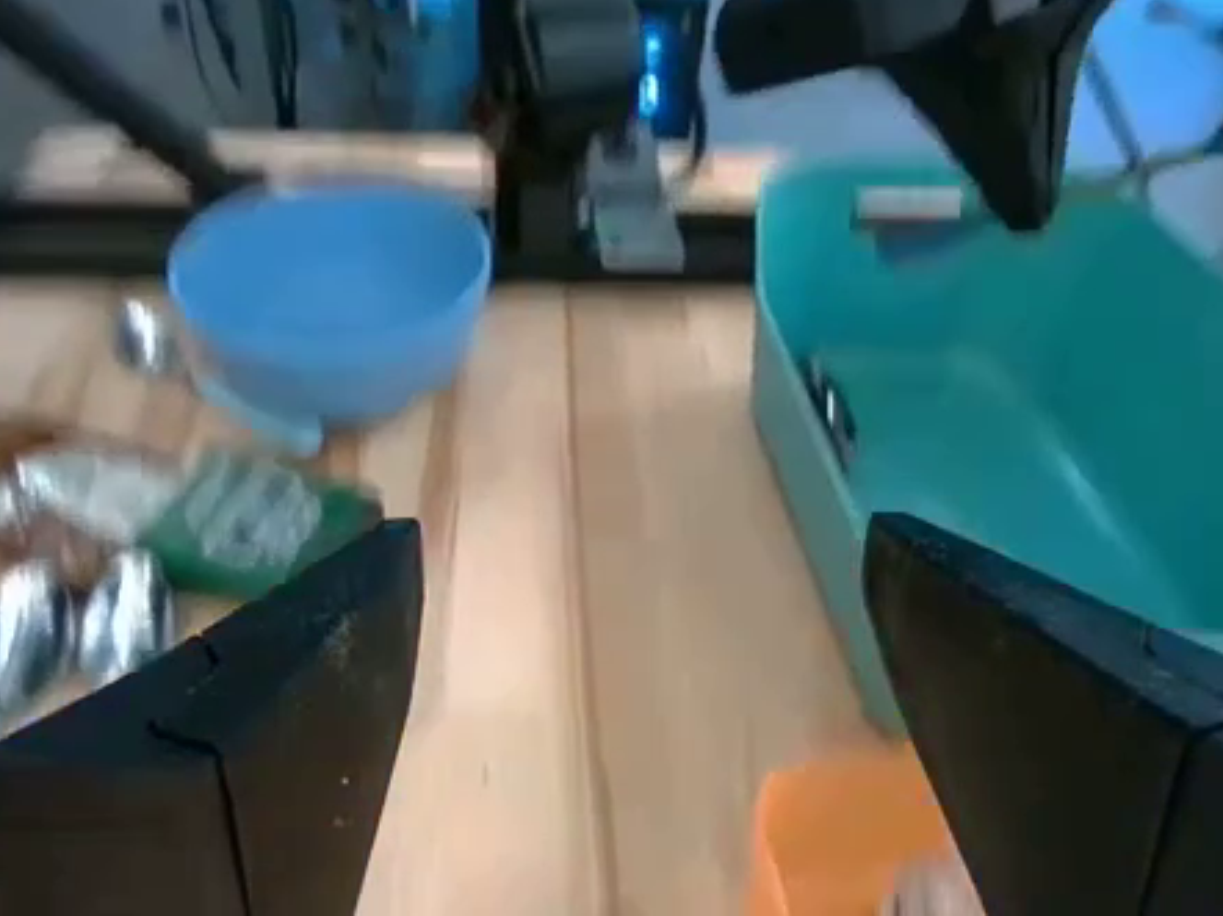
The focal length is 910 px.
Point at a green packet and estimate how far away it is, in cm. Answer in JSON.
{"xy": [255, 518], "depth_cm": 36.4}
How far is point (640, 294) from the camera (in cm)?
54.3
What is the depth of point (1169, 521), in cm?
39.6
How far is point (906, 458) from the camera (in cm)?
44.8
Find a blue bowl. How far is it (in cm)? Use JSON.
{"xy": [327, 278], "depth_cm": 48.6}
